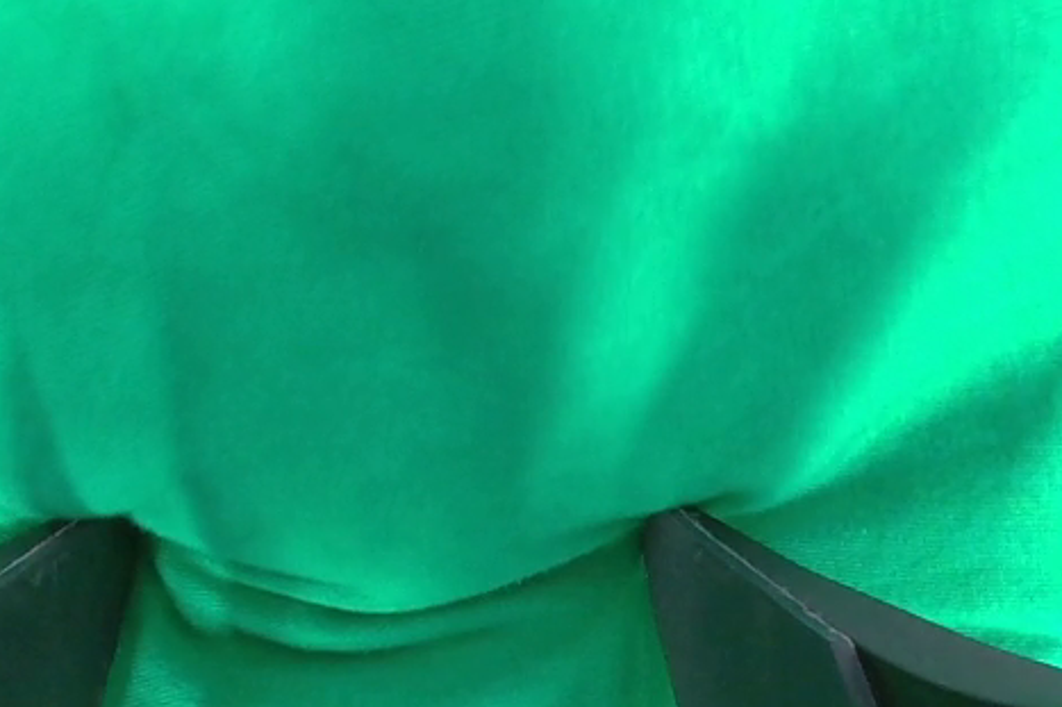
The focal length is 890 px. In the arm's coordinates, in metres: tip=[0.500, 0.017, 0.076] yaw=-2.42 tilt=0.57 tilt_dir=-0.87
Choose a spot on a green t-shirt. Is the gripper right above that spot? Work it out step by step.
Green t-shirt: at (385, 233)
Going straight down, the gripper lands at: (384, 515)
Offset right in the picture ≈ 0.001 m
Offset up in the picture ≈ 0.050 m
Picture right, in the arm's axes = (cos(yaw), sin(yaw)) = (cos(-2.42), sin(-2.42)) = (-0.751, -0.661)
Picture up, in the arm's axes = (-sin(yaw), cos(yaw)) = (0.661, -0.751)
Move = offset right · picture right + offset up · picture up = 0.001 · (-0.751, -0.661) + 0.050 · (0.661, -0.751) = (0.032, -0.038) m
Target = tip + move = (0.500, 0.017) + (0.032, -0.038) = (0.532, -0.021) m
Length of the move = √(0.032² + (-0.038)²) = 0.050 m
Lined up (within 0.02 m)? 0.050 ≥ 0.02, so no
